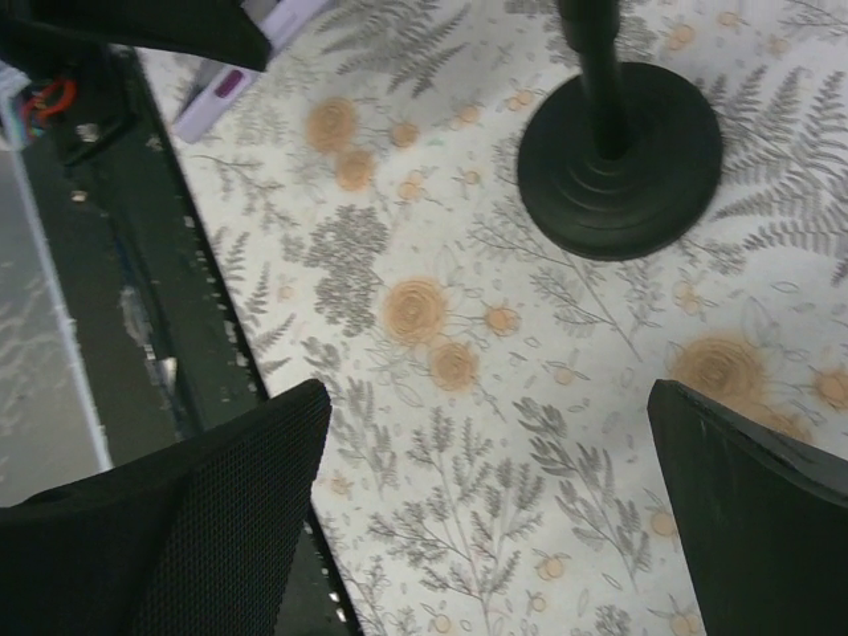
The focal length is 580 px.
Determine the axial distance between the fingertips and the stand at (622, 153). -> 17.7 centimeters
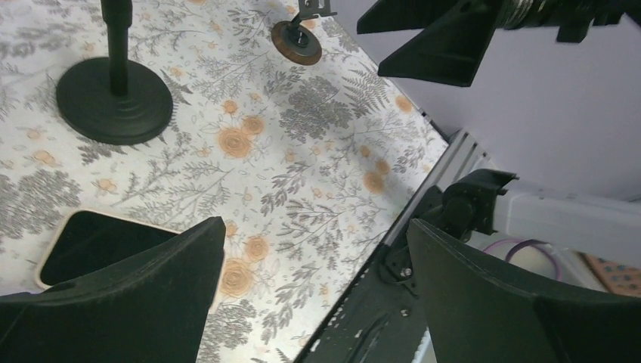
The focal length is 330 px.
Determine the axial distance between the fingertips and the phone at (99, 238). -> 7.1 centimeters
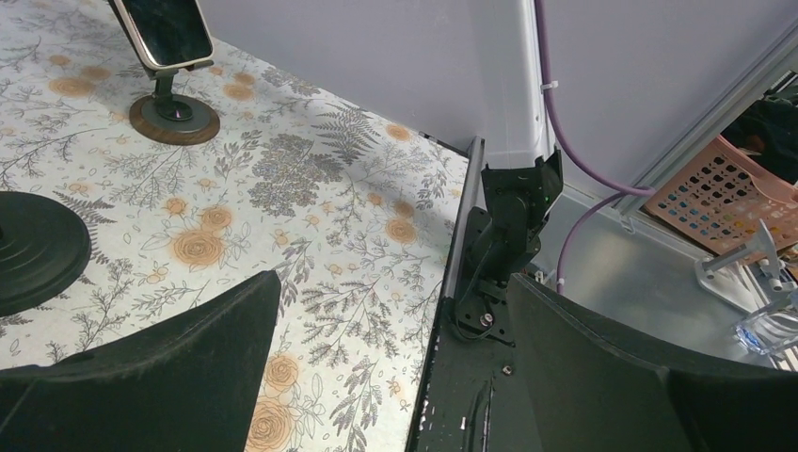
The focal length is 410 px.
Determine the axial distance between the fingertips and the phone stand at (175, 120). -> 30.8 centimeters
